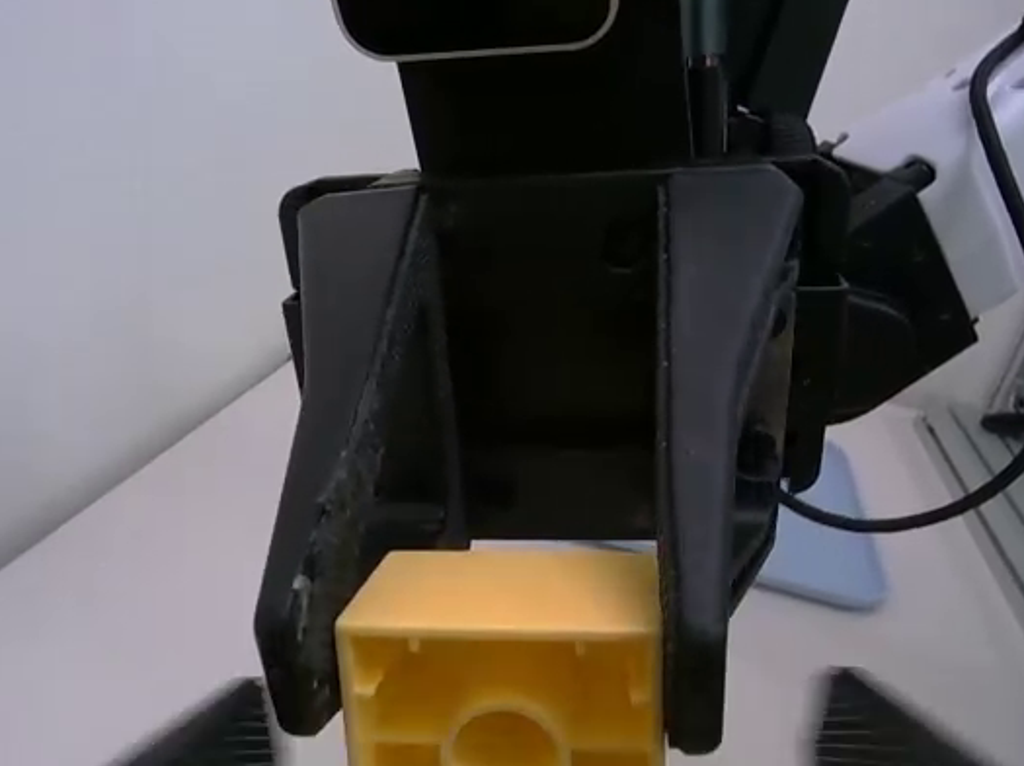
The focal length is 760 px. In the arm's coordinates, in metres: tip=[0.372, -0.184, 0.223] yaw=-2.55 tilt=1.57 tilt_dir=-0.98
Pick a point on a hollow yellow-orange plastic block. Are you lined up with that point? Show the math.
Hollow yellow-orange plastic block: at (488, 597)
Going straight down, the gripper lands: below the picture
Error right in the picture ≈ -0.009 m
Error up in the picture ≈ -0.007 m (as if seen from straight overhead; perspective puts the point's pixel above the landing spot)
Picture right, in the arm's axes = (cos(yaw), sin(yaw)) = (cos(-2.55), sin(-2.55)) = (-0.830, -0.558)
Picture up, in the arm's axes = (-sin(yaw), cos(yaw)) = (0.558, -0.830)
Move = error right × picture right + error up × picture up = -0.009 × (-0.830, -0.558) + (-0.007) × (0.558, -0.830) = (0.004, 0.011) m
New position = tip + move = (0.372, -0.184) + (0.004, 0.011) = (0.376, -0.173) m
Length of the move = √(0.004² + 0.011²) = 0.012 m
Lined up (within 0.02 m)? 0.012 < 0.02, so yes
